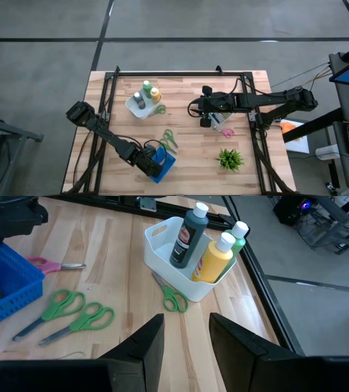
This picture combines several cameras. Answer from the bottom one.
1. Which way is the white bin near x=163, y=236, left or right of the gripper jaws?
The white bin near x=163, y=236 is positioned to the gripper's left.
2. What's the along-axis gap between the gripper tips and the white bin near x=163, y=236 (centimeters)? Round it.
The along-axis distance from the fingertips to the white bin near x=163, y=236 works out to 39 cm.
